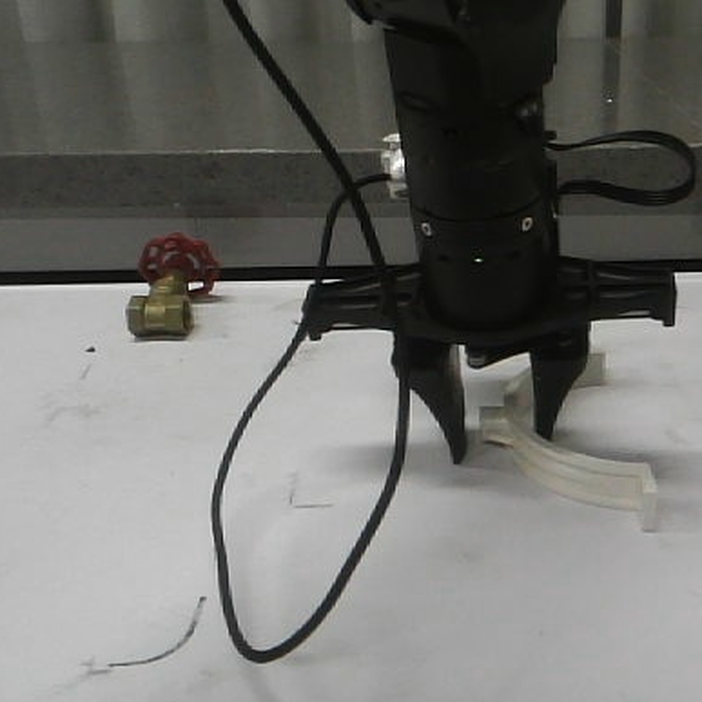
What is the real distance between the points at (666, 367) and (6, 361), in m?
0.399
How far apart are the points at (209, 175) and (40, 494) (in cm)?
27.8
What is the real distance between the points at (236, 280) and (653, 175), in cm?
31.1
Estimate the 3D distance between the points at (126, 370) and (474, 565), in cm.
27.6
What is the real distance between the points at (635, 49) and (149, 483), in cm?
98.5
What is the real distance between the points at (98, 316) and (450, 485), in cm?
32.3
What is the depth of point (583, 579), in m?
0.356
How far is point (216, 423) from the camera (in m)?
0.472
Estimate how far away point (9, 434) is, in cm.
46.5
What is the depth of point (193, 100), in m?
1.264
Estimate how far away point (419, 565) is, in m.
0.365
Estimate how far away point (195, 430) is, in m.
0.465
